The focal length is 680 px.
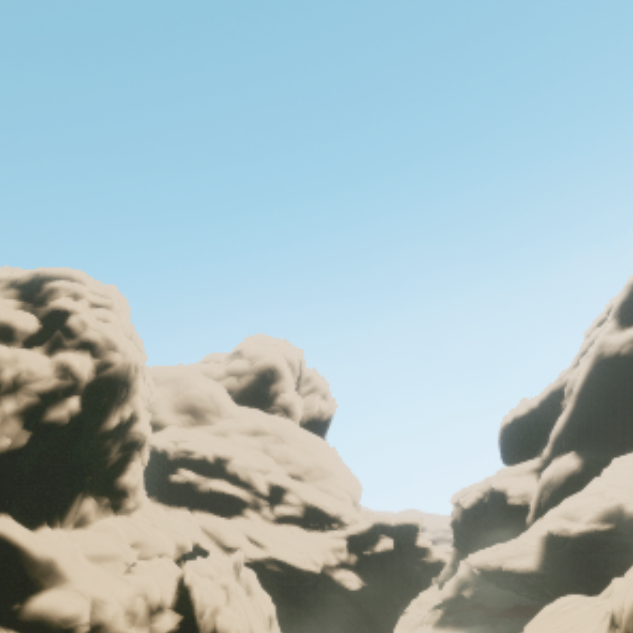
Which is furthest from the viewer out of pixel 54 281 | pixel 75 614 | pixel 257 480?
pixel 257 480

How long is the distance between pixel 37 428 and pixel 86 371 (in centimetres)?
449

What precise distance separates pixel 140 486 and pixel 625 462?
5486cm

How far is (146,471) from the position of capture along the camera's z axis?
212ft

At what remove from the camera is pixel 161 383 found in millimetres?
78585

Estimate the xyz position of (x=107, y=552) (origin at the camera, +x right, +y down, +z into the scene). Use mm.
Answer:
(-10350, 12299, 36093)

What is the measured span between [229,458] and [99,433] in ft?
81.9

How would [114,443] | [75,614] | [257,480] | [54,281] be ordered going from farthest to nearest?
[257,480], [54,281], [114,443], [75,614]

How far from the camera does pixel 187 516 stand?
2308 inches

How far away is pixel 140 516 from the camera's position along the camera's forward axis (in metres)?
40.5

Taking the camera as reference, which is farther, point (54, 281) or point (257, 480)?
point (257, 480)

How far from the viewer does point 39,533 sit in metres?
35.5

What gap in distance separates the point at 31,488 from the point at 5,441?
108 inches

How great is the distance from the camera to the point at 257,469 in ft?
211

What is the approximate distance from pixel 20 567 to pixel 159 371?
159ft

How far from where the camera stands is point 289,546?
185 feet

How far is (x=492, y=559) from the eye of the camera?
2600 inches

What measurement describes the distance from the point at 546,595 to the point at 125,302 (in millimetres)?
50446

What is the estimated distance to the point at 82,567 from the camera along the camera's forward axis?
34442 mm

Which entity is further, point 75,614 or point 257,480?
point 257,480

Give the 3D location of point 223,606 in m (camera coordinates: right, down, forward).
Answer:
(-4.71, 15.20, 35.23)

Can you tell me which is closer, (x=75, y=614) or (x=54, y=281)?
(x=75, y=614)

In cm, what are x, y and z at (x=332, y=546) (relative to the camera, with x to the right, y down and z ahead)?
(149, 1983, 5703)
